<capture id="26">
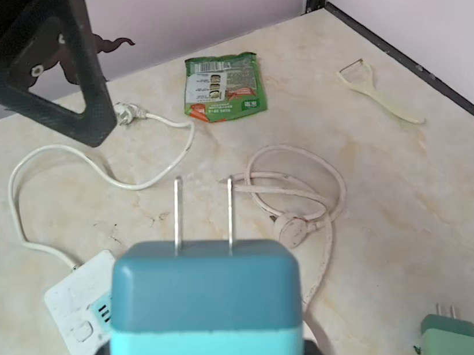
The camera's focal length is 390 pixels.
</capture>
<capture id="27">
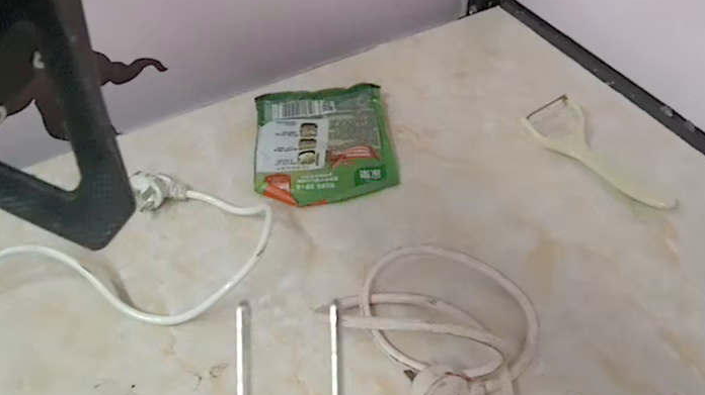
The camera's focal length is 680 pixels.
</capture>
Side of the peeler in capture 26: right.
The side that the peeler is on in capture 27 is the right.
